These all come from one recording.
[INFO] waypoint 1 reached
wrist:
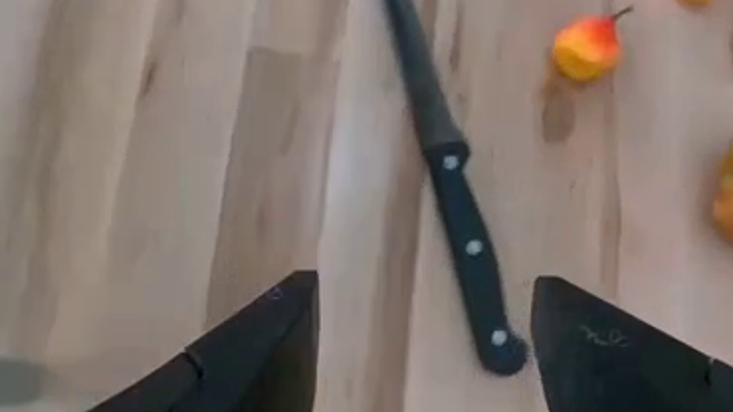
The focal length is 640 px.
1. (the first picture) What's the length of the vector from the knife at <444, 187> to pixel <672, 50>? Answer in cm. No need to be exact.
about 16 centimetres
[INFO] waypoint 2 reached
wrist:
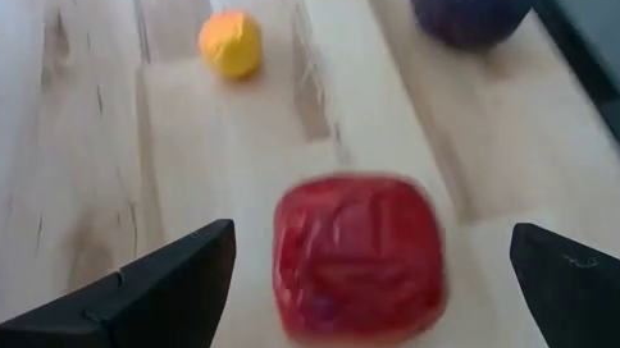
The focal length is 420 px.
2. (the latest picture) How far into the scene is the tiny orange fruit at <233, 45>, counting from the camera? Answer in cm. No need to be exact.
about 20 centimetres
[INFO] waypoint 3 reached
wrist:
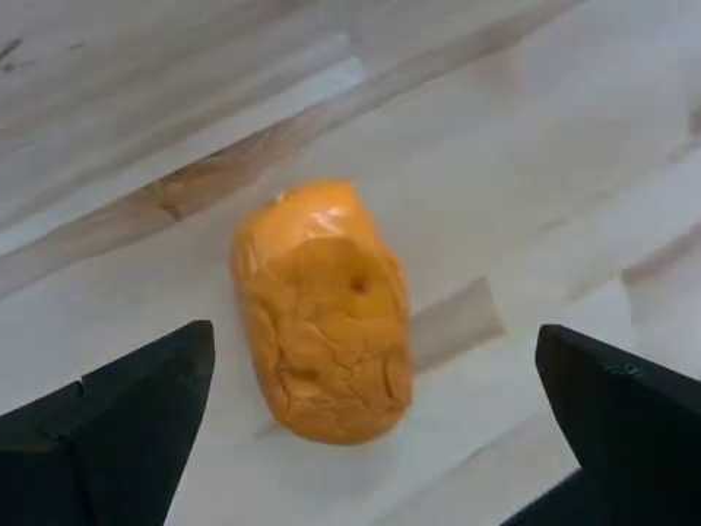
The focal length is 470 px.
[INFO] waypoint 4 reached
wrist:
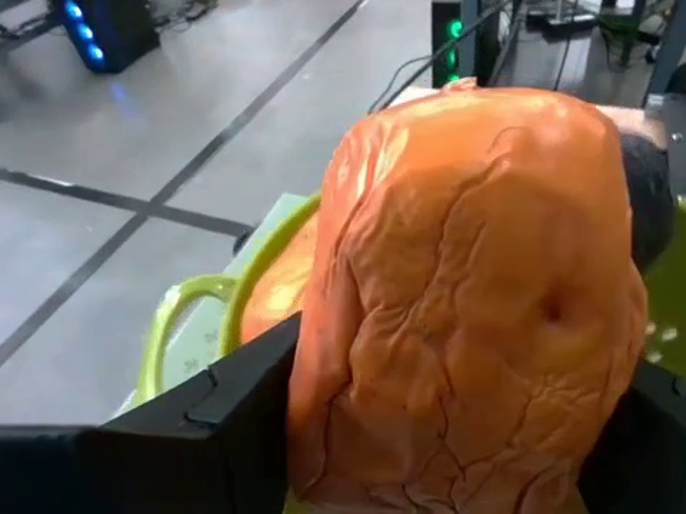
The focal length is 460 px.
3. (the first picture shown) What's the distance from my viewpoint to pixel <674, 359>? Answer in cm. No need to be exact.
about 7 centimetres
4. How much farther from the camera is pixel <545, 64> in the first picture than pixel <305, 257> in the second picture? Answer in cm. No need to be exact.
20 centimetres
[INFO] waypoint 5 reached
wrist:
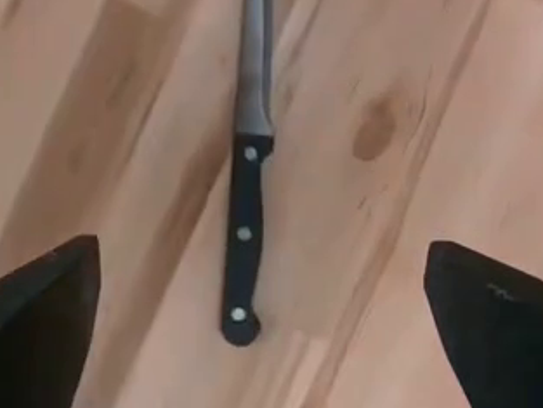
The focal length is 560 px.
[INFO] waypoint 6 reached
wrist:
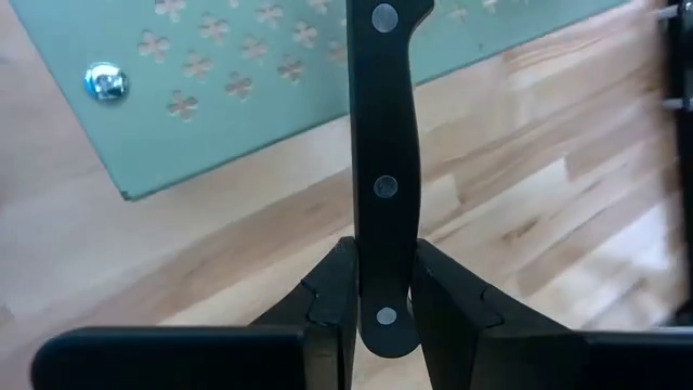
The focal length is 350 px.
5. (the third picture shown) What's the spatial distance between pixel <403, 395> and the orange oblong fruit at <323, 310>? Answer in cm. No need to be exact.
about 5 centimetres
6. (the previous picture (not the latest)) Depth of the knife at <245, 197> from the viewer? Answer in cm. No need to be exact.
about 28 centimetres
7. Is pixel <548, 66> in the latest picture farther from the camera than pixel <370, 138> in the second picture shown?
yes
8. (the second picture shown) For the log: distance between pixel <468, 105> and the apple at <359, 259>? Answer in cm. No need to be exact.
about 13 centimetres
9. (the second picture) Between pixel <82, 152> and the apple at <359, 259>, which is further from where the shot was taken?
pixel <82, 152>
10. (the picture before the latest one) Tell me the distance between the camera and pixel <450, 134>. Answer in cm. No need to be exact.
about 30 centimetres
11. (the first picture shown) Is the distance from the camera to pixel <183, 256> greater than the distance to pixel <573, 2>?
no
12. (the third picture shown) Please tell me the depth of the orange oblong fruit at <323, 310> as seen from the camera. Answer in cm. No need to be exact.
about 13 centimetres
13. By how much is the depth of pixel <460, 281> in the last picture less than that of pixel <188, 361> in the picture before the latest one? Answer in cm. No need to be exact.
21 centimetres
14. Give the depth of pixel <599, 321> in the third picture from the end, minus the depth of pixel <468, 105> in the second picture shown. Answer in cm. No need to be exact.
-14 centimetres
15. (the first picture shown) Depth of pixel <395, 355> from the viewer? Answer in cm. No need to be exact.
about 28 centimetres
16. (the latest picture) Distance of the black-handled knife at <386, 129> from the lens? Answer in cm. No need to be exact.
about 9 centimetres
